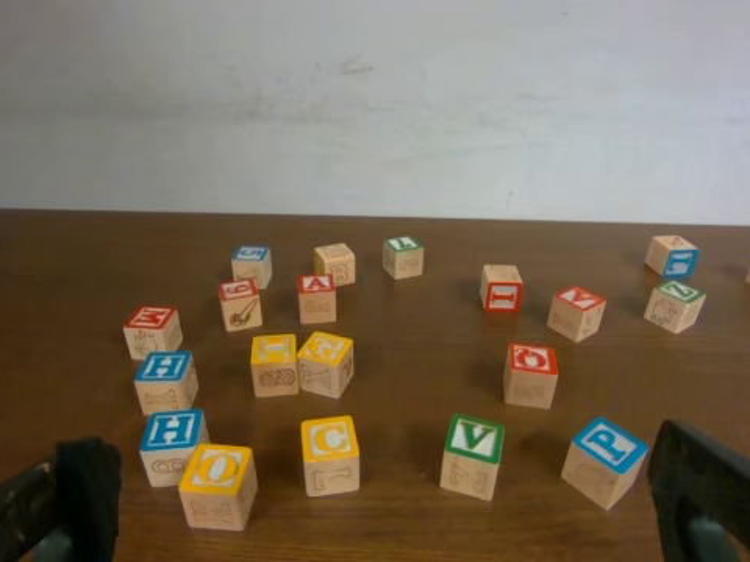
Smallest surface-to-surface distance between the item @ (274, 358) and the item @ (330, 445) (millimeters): 57
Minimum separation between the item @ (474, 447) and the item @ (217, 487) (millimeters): 100
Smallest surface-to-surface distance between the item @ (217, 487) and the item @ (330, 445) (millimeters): 25
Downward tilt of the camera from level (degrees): 30
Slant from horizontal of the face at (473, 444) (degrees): 2
